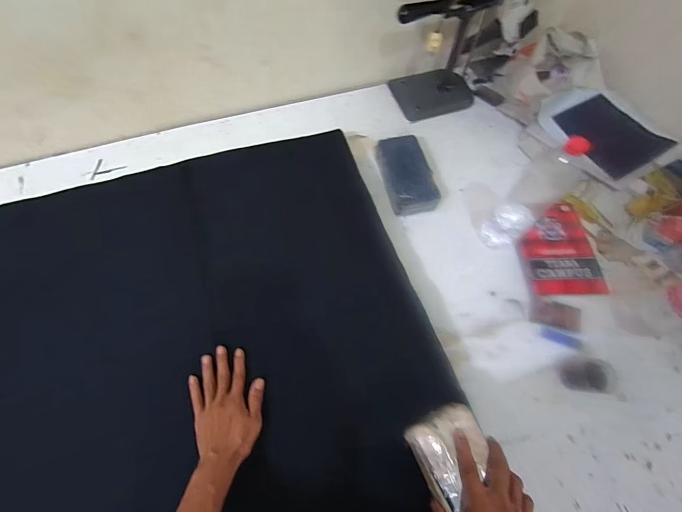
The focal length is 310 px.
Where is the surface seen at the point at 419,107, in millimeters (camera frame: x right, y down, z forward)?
(249, -471, 995)

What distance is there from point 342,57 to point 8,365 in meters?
1.151

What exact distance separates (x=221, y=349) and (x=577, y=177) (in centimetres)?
96.8

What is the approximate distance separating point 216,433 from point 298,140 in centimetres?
64.9

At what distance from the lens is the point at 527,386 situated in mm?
649

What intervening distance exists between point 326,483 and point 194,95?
0.981 m

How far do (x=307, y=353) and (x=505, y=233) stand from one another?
54.4cm

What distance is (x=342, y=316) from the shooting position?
1.909ft

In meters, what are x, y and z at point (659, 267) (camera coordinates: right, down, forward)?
(0.739, 0.028, 0.727)

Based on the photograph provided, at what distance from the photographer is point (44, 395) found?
74.3 cm

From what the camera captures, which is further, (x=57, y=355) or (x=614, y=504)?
(x=57, y=355)

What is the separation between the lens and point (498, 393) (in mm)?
648

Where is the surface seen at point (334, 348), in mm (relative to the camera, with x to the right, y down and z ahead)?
(-13, 169, 574)

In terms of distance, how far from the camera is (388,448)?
52.5cm

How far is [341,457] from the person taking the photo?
1.723 ft

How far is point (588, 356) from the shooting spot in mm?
647

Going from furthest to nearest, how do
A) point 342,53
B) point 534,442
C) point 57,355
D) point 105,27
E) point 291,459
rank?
1. point 342,53
2. point 57,355
3. point 105,27
4. point 534,442
5. point 291,459

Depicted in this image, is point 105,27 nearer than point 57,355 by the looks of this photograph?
Yes

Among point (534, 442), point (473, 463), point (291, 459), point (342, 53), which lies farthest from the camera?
point (342, 53)

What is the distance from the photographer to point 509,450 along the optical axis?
2.018ft

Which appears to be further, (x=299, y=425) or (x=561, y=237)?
(x=561, y=237)

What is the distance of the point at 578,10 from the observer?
1.051 m

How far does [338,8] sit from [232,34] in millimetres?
311
